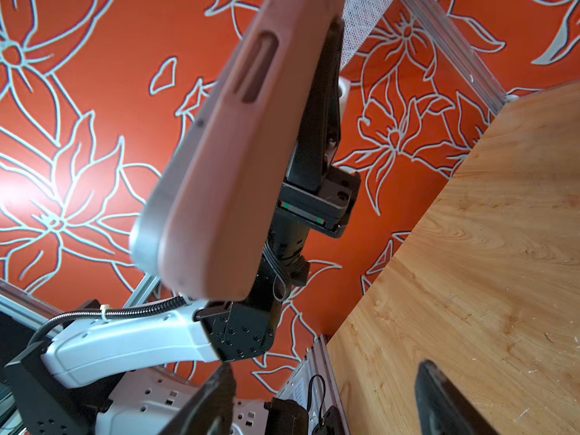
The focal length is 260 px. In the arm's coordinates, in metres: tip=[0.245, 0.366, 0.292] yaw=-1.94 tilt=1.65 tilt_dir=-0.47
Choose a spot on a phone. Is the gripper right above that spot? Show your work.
Phone: at (225, 181)
Where the gripper would land: below the image
Error right in the image: about 0.039 m
Error up in the image: about -0.018 m (measured in the arm's xy plane; from this camera angle, the point appears above the landing spot)
Image right, in the arm's axes = (cos(yaw), sin(yaw)) = (cos(-1.94), sin(-1.94)) = (-0.361, -0.933)
Image up, in the arm's axes = (-sin(yaw), cos(yaw)) = (0.933, -0.361)
Move = error right * image right + error up * image up = 0.039 * (-0.361, -0.933) + (-0.018) * (0.933, -0.361) = (-0.031, -0.030) m
New position = tip + move = (0.245, 0.366) + (-0.031, -0.030) = (0.214, 0.336) m
Length of the move = sqrt((-0.031)^2 + (-0.030)^2) = 0.043 m
Lined up (within 0.02 m)? 0.043 >= 0.02, so no
